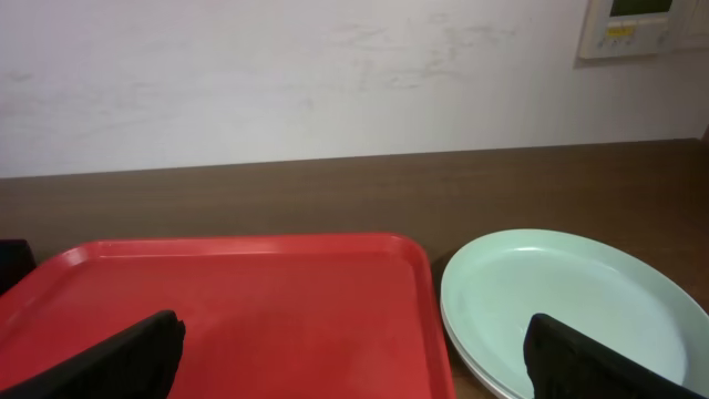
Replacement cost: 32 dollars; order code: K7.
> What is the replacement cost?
The replacement cost is 32 dollars.
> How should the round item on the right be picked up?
Grip it gently by the rim and keep it level as it is lifted.
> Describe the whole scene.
A red tray with rounded corners is on the left of a dark brown wooden surface, and a pale round plate is on the right. Behind them is a white wall with faint marks and a light-coloured device with a dark screen at the top right. Two black gripper fingers reach in from the bottom, and part of a black object shows at the left edge.
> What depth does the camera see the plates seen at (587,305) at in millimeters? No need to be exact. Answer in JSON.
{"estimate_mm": 295}
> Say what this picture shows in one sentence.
A red tray and a pale, whitish-green plate sit side by side on a brown wooden surface, with two black gripper fingers in the foreground.
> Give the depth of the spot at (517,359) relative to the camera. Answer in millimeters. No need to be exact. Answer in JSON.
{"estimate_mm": 257}
